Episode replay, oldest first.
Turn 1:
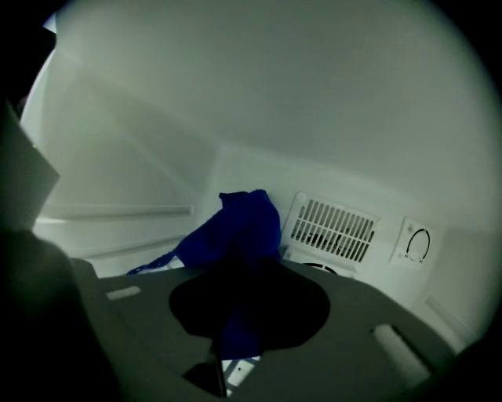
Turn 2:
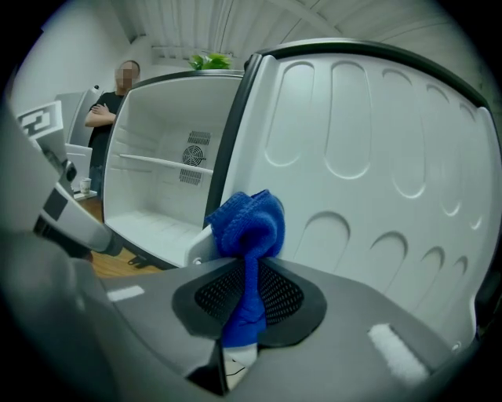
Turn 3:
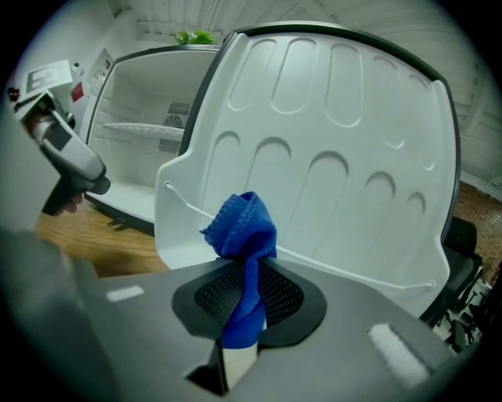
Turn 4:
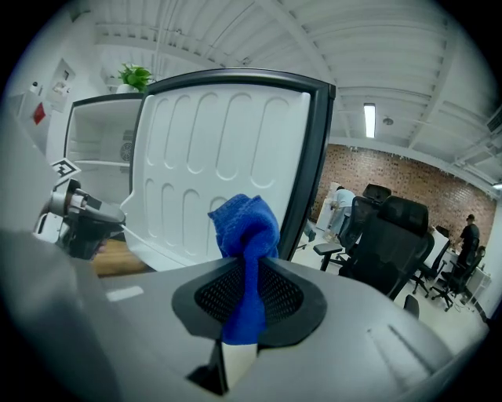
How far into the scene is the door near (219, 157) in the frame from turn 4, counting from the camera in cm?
17.7

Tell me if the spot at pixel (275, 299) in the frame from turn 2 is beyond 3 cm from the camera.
yes

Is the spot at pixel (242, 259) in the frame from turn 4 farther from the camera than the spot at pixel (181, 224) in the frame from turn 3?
no

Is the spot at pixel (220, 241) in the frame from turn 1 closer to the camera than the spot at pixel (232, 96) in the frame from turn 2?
yes

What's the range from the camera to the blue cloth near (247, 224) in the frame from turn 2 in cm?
9.6

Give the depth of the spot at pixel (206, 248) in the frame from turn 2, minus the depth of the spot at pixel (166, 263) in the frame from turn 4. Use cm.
-10.0

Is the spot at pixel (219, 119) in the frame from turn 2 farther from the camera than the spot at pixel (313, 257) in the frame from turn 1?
yes

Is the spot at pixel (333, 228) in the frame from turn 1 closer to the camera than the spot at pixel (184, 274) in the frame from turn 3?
no

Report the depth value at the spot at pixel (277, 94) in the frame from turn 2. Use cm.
11.5

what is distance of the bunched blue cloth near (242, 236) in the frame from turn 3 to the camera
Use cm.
9.5

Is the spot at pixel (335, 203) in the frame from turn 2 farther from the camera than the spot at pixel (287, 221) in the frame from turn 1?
no

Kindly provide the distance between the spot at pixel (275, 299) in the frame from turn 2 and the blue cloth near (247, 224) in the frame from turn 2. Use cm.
6.4

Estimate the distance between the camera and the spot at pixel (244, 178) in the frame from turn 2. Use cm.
12.6

